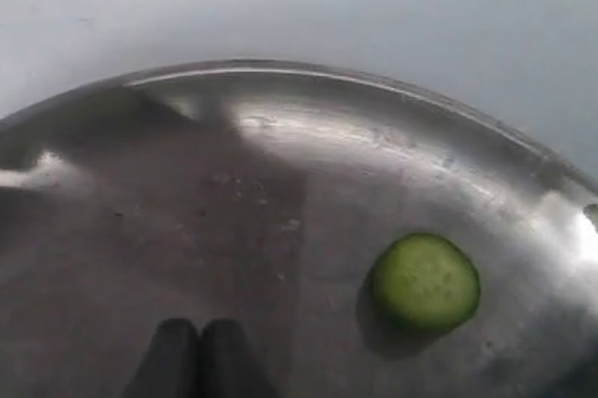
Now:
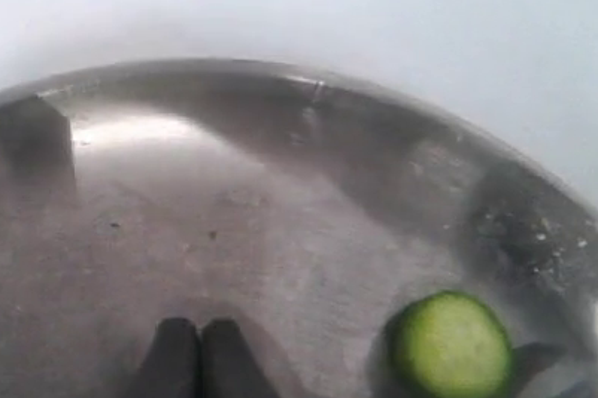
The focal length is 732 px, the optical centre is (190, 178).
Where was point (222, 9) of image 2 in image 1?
[192, 31]
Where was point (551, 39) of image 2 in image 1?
[497, 7]
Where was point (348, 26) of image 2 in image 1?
[305, 26]
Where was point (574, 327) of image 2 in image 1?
[541, 258]
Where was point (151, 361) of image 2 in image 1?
on the gripper
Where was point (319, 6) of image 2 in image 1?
[277, 14]
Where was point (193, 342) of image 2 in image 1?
on the gripper
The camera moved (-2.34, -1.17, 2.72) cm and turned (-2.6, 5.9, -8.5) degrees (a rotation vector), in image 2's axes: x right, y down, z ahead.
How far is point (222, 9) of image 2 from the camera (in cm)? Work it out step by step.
In image 1: (192, 31)
Lens distortion: small
Corrected for the turn = (192, 31) rotated by (2.6, -5.9, 8.5) degrees = (141, -8)
Shift in x = 141 - 222 = -81 px
Pixels from centre = 141 - 190 = -49 px
Depth = (focal length * move right - pixels from centre * move ahead) / shift = (732 * (-2.34) - (-49) * 2.72) / (-81) = (-1712.88 - (-133.28)) / (-81) = -1579.6 / (-81) = 19.5 cm
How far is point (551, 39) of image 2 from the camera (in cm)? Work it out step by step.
In image 1: (497, 7)
Lens distortion: small
Corrected for the turn = (497, 7) rotated by (2.6, -5.9, 8.5) degrees = (438, 20)
Shift in x = 438 - 551 = -113 px
Pixels from centre = 438 - 190 = 248 px
Depth = (focal length * move right - pixels from centre * move ahead) / shift = (732 * (-2.34) - 248 * 2.72) / (-113) = (-1712.88 - 674.56) / (-113) = -2387.44 / (-113) = 21.1 cm
